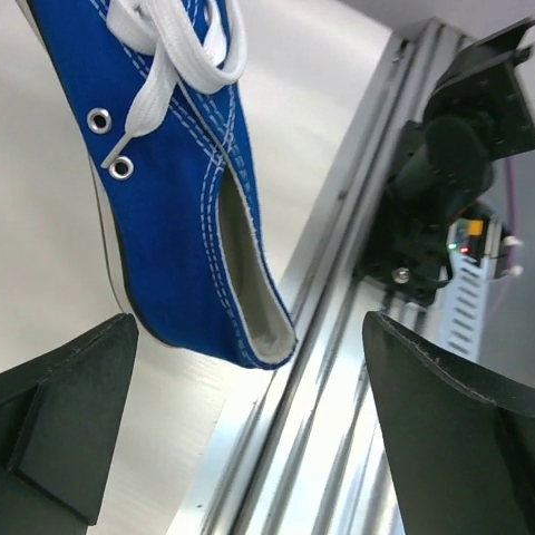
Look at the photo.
From the camera's perspective, does the blue shoe at (148,69) sit right or left of the hand?
left
Would moving the gripper ahead by 2 centimeters carry its fingertips past the blue shoe at (148,69)? Return a boolean.
false
